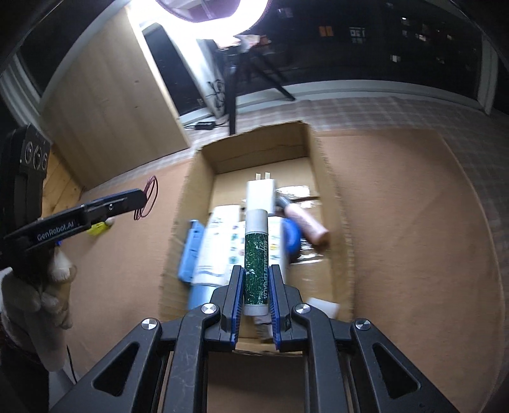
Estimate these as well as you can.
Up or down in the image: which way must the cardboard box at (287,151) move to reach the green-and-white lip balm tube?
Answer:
down
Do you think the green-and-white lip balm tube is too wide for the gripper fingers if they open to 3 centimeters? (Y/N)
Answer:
N
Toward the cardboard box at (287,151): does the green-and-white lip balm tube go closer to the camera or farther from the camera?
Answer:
farther
